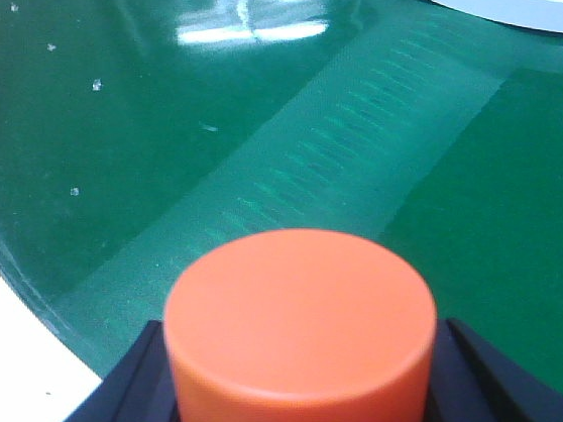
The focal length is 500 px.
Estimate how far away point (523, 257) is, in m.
0.34
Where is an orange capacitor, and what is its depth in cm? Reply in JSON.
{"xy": [300, 330], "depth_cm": 8.4}
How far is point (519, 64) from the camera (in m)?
0.48
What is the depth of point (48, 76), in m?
0.50
